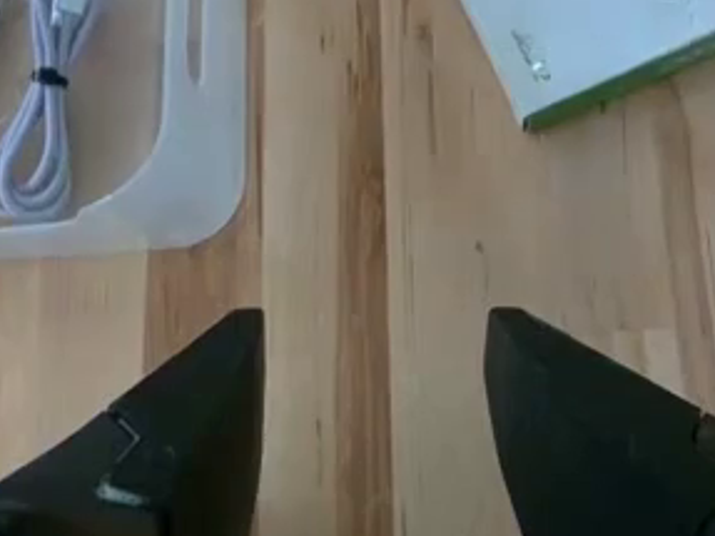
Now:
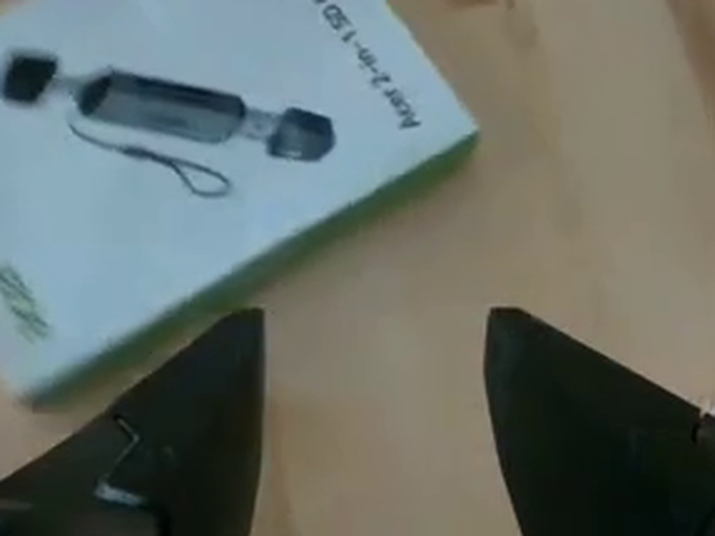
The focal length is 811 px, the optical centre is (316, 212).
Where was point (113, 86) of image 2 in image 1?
out of view
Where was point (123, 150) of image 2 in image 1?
out of view
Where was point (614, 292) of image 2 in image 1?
out of view
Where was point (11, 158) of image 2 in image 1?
out of view
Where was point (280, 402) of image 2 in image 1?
[696, 147]
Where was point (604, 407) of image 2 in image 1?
on the gripper
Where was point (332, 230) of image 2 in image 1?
out of view
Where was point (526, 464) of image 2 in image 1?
on the gripper
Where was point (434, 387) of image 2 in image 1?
out of view
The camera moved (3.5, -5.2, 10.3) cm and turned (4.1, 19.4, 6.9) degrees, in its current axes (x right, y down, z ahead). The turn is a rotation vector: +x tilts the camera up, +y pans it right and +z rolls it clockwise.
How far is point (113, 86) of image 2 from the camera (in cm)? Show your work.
In image 1: out of view, so can't triangulate
Estimated depth ~ 18.1 cm
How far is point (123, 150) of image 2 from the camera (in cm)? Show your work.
In image 1: out of view, so can't triangulate
Estimated depth ~ 17.7 cm
